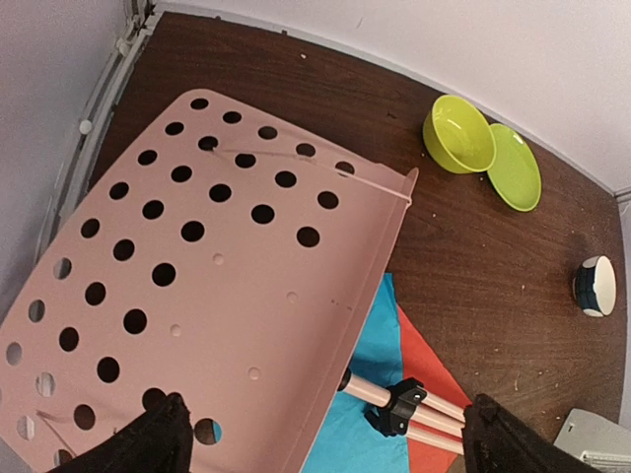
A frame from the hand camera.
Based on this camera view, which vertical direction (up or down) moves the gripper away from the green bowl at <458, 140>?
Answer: down
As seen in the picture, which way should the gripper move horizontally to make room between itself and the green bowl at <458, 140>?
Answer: left
